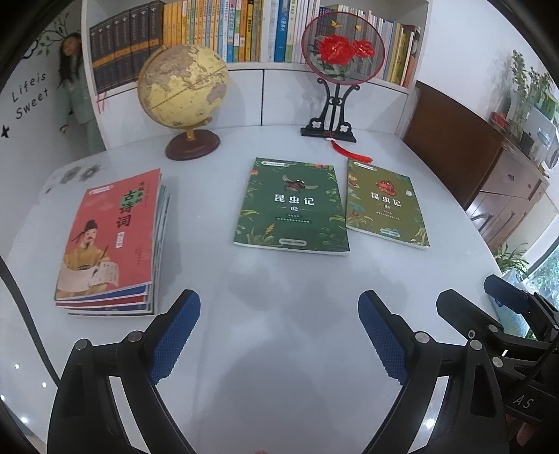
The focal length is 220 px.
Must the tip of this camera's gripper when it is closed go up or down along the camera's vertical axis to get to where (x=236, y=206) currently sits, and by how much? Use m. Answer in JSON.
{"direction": "up", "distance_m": 0.078}

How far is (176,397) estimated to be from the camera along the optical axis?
166 millimetres

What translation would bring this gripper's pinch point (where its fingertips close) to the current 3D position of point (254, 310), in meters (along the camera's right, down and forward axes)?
(-0.027, 0.058, 0.115)

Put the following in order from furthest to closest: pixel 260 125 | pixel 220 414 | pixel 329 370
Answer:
1. pixel 260 125
2. pixel 329 370
3. pixel 220 414

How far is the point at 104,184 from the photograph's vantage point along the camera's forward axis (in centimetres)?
38.0

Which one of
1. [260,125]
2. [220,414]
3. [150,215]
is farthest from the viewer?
[260,125]

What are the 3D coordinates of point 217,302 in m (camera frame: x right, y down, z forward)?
(-0.073, 0.085, 0.248)

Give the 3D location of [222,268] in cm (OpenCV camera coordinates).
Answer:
(-7.3, 4.7, 27.7)

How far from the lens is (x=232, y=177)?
40.1 centimetres

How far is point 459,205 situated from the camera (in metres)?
0.423

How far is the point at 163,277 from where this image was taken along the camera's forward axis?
0.262m

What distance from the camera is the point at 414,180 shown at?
0.458 m

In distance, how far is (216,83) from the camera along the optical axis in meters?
0.322

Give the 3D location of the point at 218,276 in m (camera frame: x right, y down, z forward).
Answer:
(-0.077, 0.056, 0.270)

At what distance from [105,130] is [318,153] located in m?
0.629

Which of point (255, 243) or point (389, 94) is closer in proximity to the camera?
point (255, 243)

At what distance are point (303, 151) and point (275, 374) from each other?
451mm

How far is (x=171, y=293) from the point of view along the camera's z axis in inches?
9.77

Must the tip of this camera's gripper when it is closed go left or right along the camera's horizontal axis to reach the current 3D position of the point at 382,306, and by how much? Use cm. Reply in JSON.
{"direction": "right", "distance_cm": 5.1}

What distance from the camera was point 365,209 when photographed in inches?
14.23

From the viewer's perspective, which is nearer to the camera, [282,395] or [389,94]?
[282,395]

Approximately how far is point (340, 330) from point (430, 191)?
436 mm

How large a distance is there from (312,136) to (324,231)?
0.337 m

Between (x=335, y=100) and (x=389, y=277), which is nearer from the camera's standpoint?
(x=389, y=277)

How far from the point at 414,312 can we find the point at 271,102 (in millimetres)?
589

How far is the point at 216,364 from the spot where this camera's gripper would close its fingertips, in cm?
14.7

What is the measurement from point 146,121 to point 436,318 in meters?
0.790
